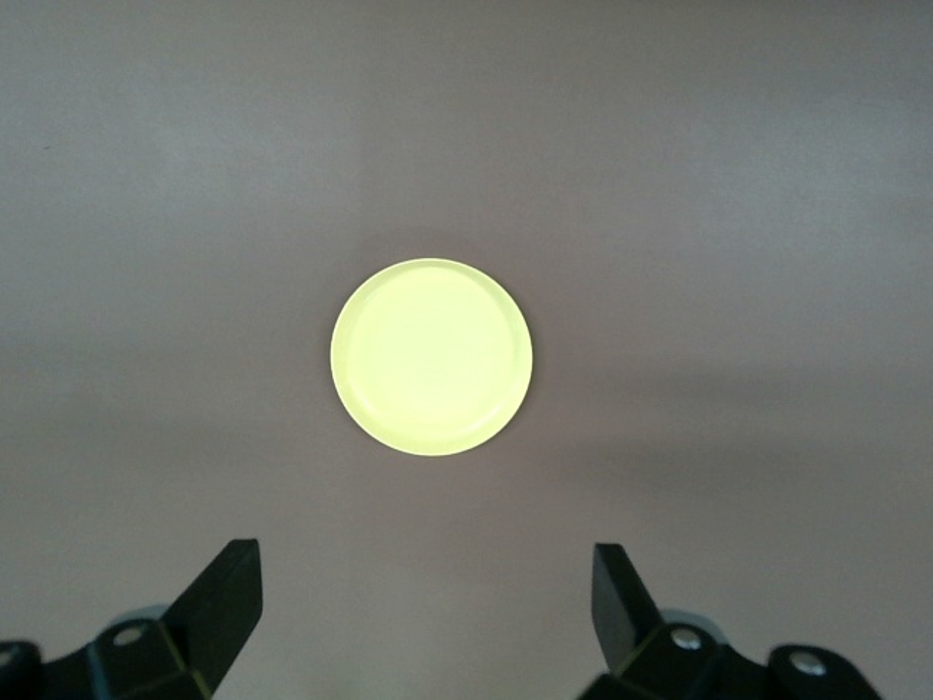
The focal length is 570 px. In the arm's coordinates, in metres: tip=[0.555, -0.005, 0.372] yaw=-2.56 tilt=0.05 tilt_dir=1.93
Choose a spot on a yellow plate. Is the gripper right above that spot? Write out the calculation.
Yellow plate: at (432, 341)
Going straight down, the gripper lands at: (459, 351)
Gap right in the picture ≈ -0.025 m
Gap up in the picture ≈ 0.009 m
Picture right, in the arm's axes = (cos(yaw), sin(yaw)) = (cos(-2.56), sin(-2.56)) = (-0.836, -0.549)
Picture up, in the arm's axes = (-sin(yaw), cos(yaw)) = (0.549, -0.836)
Move = gap right × picture right + gap up × picture up = -0.025 × (-0.836, -0.549) + 0.009 × (0.549, -0.836) = (0.026, 0.006) m
Target = tip + move = (0.555, -0.005) + (0.026, 0.006) = (0.581, 0.001) m
Distance to move = √(0.026² + 0.006²) = 0.027 m
Lined up (within 0.02 m)? 0.027 ≥ 0.02, so no
